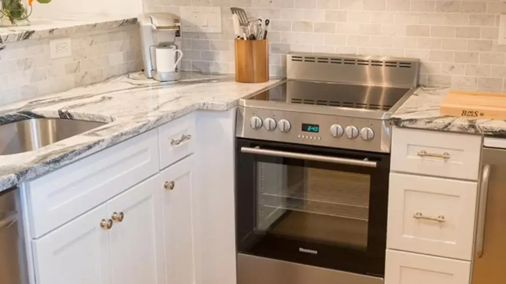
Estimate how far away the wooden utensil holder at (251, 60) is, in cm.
279.7
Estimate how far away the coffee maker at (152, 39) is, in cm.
282.8
